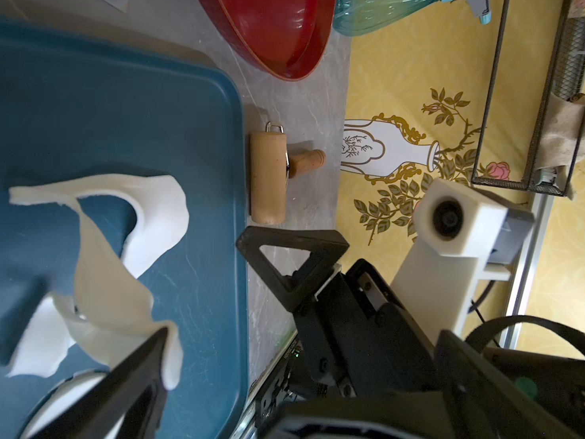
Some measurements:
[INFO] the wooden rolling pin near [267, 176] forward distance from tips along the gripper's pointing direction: 20.0 centimeters
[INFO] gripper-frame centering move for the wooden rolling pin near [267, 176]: 3.5 centimeters to the left; 2.6 centimeters down
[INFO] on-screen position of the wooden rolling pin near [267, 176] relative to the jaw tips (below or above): above
